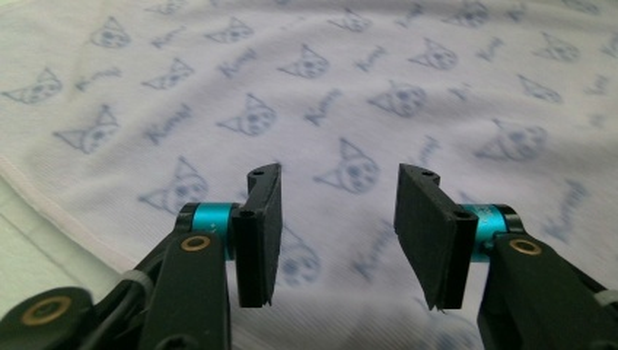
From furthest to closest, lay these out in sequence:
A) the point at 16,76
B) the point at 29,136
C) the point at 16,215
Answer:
the point at 16,76 → the point at 29,136 → the point at 16,215

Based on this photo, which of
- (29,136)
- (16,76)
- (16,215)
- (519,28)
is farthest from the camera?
(519,28)

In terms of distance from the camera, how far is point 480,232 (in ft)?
0.251

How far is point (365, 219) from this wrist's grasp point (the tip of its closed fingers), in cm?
3.3

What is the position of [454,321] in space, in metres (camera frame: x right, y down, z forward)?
(0.054, 0.055, 0.117)

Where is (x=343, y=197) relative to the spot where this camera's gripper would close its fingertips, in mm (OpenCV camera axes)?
(6, 3, 32)

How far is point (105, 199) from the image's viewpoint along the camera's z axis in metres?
0.145

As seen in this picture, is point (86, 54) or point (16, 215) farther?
point (86, 54)

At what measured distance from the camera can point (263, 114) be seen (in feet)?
0.570

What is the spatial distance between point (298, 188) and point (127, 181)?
0.082 metres

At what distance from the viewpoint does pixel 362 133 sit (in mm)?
167

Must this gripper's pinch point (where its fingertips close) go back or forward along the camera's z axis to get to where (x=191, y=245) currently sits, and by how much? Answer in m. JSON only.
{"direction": "back", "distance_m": 0.044}

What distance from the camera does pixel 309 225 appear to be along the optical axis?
0.138 meters

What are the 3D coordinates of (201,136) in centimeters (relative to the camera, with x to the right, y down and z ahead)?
(-5.6, -2.0, 16.5)

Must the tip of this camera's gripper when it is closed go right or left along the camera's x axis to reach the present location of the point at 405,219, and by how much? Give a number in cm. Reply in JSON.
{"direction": "right", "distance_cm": 2.0}

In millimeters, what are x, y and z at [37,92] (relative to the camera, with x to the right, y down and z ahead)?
(-158, -48, 182)

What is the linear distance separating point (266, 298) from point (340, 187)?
0.079m

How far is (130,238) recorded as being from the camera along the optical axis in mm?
135

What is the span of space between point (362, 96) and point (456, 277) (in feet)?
0.422

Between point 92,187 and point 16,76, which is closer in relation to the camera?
point 92,187

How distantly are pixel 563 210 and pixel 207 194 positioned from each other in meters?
0.163

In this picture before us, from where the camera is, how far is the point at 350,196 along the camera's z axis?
5.76 inches

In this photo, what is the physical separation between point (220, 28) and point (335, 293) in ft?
0.613

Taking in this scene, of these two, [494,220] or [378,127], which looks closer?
[494,220]

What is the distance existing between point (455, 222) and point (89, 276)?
136mm

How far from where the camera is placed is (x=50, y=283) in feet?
0.408

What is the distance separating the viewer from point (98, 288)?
0.403 ft
